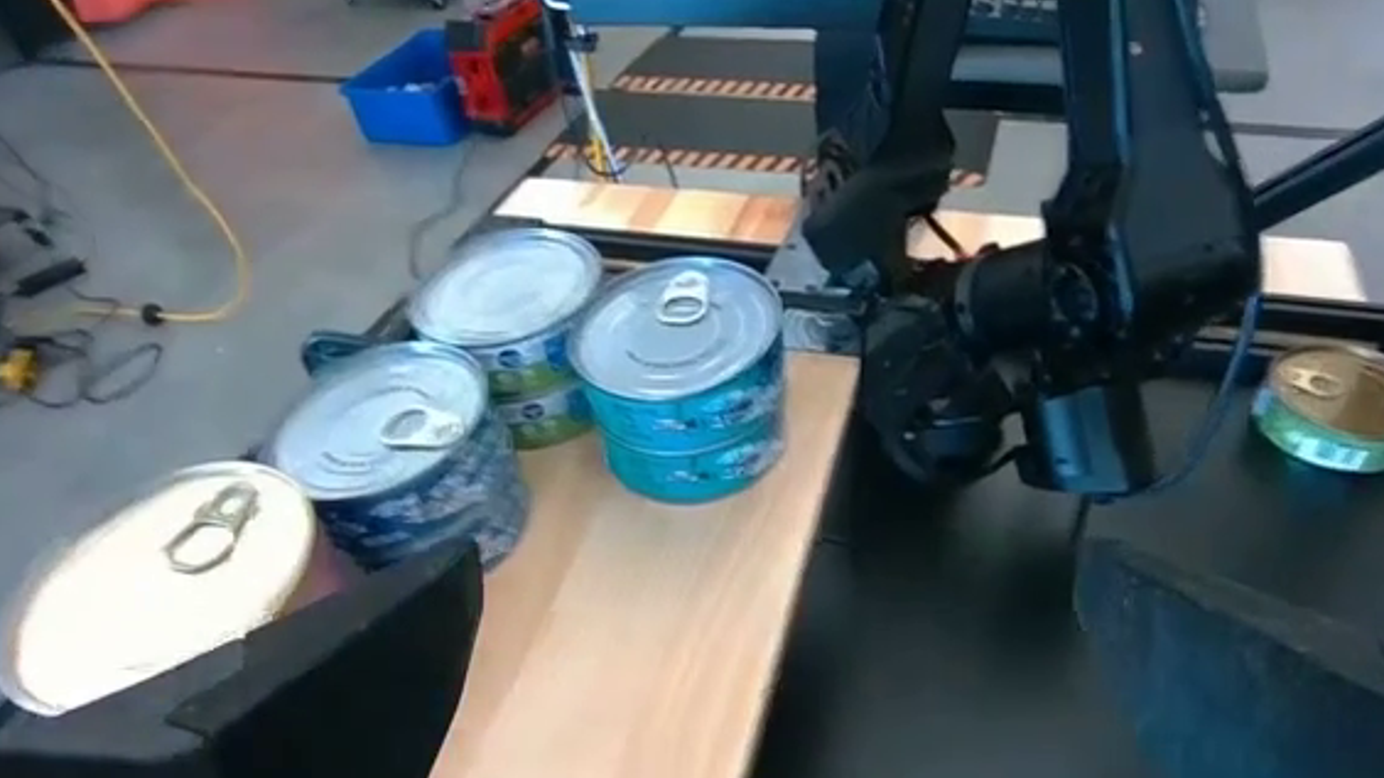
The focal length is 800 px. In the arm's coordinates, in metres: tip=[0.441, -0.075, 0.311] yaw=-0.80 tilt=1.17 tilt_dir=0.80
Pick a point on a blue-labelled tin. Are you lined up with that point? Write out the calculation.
Blue-labelled tin: pixel (680, 359)
Going straight down, the gripper lands: below the picture
Offset right in the picture ≈ -0.029 m
Offset up in the picture ≈ 0.177 m
Picture right, in the arm's axes = (cos(yaw), sin(yaw)) = (cos(-0.80), sin(-0.80)) = (0.697, -0.717)
Picture up, in the arm's axes = (-sin(yaw), cos(yaw)) = (0.717, 0.697)
Move = offset right * picture right + offset up * picture up = -0.029 * (0.697, -0.717) + 0.177 * (0.717, 0.697) = (0.107, 0.144) m
Target = tip + move = (0.441, -0.075) + (0.107, 0.144) = (0.548, 0.069) m
Distance to move = sqrt(0.107^2 + 0.144^2) = 0.179 m
Lined up (within 0.02 m)? 0.179 >= 0.02, so no
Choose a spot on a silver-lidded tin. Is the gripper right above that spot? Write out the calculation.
Silver-lidded tin: pixel (499, 303)
Going straight down, the gripper lands: below the picture
Offset right in the picture ≈ -0.109 m
Offset up in the picture ≈ 0.223 m
Picture right, in the arm's axes = (cos(yaw), sin(yaw)) = (cos(-0.80), sin(-0.80)) = (0.697, -0.717)
Picture up, in the arm's axes = (-sin(yaw), cos(yaw)) = (0.717, 0.697)
Move = offset right * picture right + offset up * picture up = -0.109 * (0.697, -0.717) + 0.223 * (0.717, 0.697) = (0.084, 0.234) m
Target = tip + move = (0.441, -0.075) + (0.084, 0.234) = (0.525, 0.159) m
Distance to move = sqrt(0.084^2 + 0.234^2) = 0.249 m
Lined up (within 0.02 m)? 0.249 >= 0.02, so no
